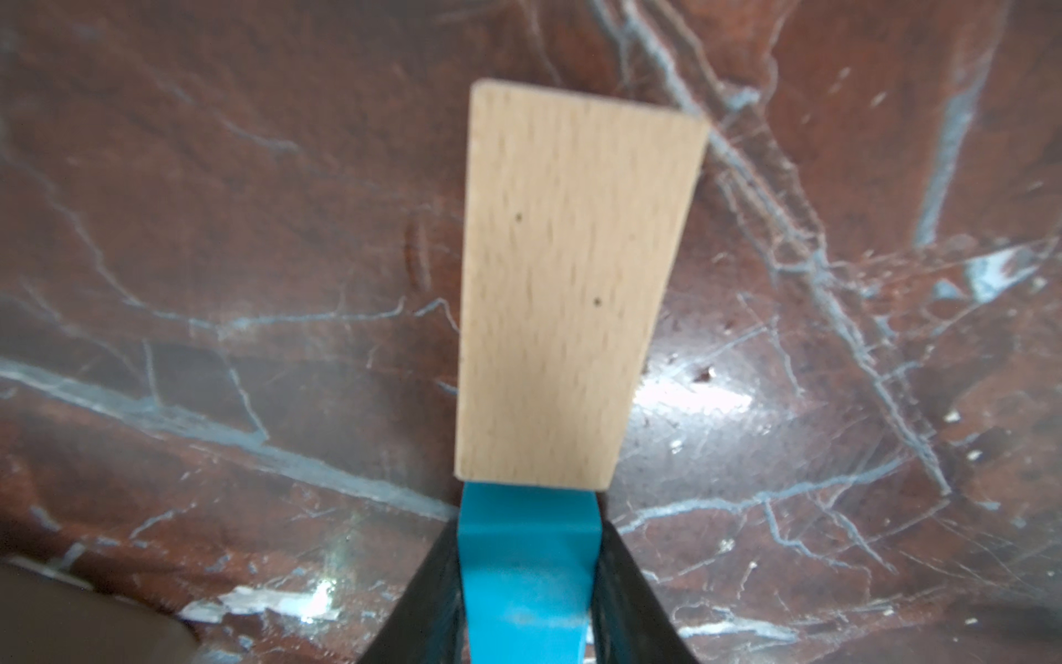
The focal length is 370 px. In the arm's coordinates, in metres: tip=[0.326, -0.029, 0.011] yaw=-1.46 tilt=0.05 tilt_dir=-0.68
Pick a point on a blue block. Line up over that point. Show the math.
Blue block: pixel (526, 511)
Spot straight below the gripper: (529, 541)
Error right in the picture ≈ -0.002 m
Error up in the picture ≈ 0.021 m
Picture right, in the arm's axes = (cos(yaw), sin(yaw)) = (cos(-1.46), sin(-1.46)) = (0.111, -0.994)
Picture up, in the arm's axes = (-sin(yaw), cos(yaw)) = (0.994, 0.111)
Move = error right × picture right + error up × picture up = -0.002 × (0.111, -0.994) + 0.021 × (0.994, 0.111) = (0.021, 0.004) m
Target = tip + move = (0.326, -0.029) + (0.021, 0.004) = (0.347, -0.025) m
Distance to move = √(0.021² + 0.004²) = 0.021 m
Already lined up (within 0.02 m)? 0.021 ≥ 0.02, so no
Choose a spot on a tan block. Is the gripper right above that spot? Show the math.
Tan block: pixel (568, 288)
Spot straight below the gripper: (529, 541)
Error right in the picture ≈ 0.005 m
Error up in the picture ≈ 0.069 m
Picture right, in the arm's axes = (cos(yaw), sin(yaw)) = (cos(-1.46), sin(-1.46)) = (0.111, -0.994)
Picture up, in the arm's axes = (-sin(yaw), cos(yaw)) = (0.994, 0.111)
Move = error right × picture right + error up × picture up = 0.005 × (0.111, -0.994) + 0.069 × (0.994, 0.111) = (0.069, 0.003) m
Target = tip + move = (0.326, -0.029) + (0.069, 0.003) = (0.395, -0.026) m
Distance to move = √(0.069² + 0.003²) = 0.069 m
Lined up (within 0.02 m)? 0.069 ≥ 0.02, so no
